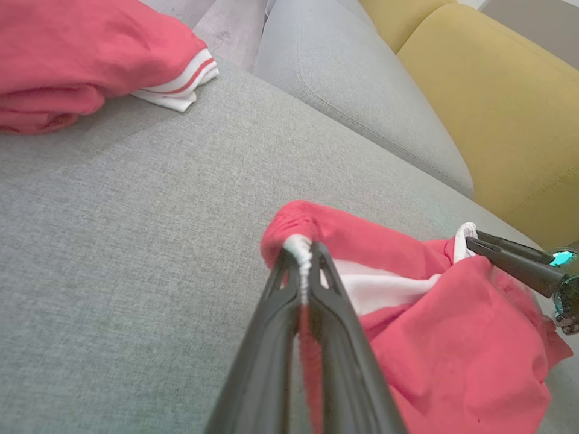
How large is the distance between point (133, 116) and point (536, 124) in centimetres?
90.3

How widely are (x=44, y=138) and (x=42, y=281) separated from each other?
0.284 ft

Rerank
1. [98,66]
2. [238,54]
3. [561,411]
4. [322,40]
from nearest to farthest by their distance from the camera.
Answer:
1. [98,66]
2. [561,411]
3. [322,40]
4. [238,54]

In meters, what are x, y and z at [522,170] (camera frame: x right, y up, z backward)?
(0.581, 0.118, -0.698)

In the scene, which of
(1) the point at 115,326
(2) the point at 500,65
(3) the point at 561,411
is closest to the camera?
(1) the point at 115,326

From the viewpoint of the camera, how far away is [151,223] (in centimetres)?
16.6

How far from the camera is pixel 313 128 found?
0.343 metres

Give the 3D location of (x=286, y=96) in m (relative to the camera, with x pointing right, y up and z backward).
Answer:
(-0.003, 0.151, -0.375)

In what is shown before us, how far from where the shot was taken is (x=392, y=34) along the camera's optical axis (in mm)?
1541

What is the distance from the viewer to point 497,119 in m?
0.812

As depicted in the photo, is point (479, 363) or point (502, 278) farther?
point (502, 278)

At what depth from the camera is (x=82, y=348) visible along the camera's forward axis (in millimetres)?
120

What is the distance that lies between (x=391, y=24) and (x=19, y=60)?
6.186 feet

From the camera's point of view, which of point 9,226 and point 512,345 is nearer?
point 9,226

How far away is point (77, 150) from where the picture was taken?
0.563ft

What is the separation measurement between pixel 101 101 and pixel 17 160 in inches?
2.05

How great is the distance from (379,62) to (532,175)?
51.1cm

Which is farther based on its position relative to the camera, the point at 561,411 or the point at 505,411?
the point at 561,411

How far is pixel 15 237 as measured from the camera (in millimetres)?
131

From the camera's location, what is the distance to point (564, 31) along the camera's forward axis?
1.043 meters

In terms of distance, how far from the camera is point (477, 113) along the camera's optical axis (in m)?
0.885

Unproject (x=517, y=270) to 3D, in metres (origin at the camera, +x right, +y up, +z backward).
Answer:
(0.204, -0.048, -0.248)

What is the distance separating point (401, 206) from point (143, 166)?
251 mm
